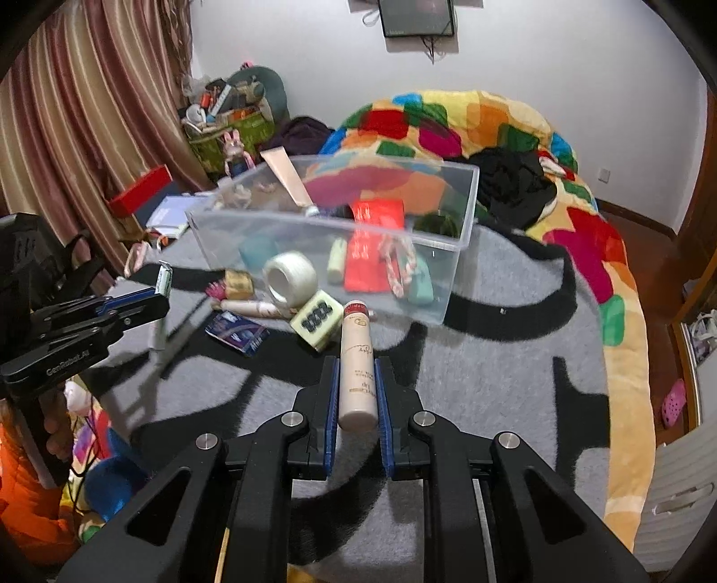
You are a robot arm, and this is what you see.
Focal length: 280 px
[request] If you stretched a string from the blue Max box at [236, 331] straight to the white tape roll at [290, 277], how long would it be?
[reply] about 61 mm
[request] If you stretched a string from the red packet at [375, 242] straight to the red cap at [356, 307], how long would it be?
[reply] about 42 mm
[request] If you stretched a string from the bin at [339, 224] straight to the colourful quilt at [470, 130], how long would it be?
[reply] about 785 mm
[request] If you stretched a string from the green dice block at [316, 318] straight to the spot at pixel [249, 275], how long would it be?
[reply] about 108 mm
